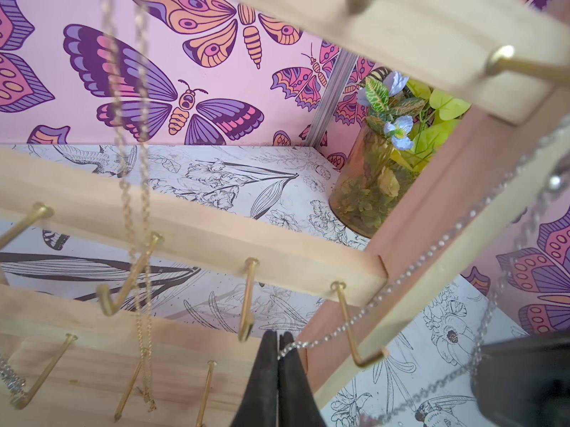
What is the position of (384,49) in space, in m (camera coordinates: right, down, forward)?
(0.025, -0.039, 0.061)

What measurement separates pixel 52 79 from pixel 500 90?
0.509m

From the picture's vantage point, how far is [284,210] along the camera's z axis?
17.26 inches

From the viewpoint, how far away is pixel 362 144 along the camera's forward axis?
1.403 ft

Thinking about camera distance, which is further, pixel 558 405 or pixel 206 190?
pixel 206 190

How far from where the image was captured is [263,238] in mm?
96

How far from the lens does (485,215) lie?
0.253 feet

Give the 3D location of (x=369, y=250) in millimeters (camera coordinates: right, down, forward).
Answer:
(42, 17, 120)

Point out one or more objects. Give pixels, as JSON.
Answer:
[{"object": "necklace", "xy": [410, 273]}, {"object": "gold chain", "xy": [126, 208]}]

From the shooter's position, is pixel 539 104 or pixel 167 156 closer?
pixel 539 104

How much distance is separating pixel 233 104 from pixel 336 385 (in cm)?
52.7

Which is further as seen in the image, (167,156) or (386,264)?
(167,156)

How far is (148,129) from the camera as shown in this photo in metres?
0.458

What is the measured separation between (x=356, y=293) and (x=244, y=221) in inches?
2.26

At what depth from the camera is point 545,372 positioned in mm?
73

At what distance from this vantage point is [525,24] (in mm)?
59

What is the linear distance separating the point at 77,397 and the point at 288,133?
0.630m

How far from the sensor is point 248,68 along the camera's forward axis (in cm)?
50.3
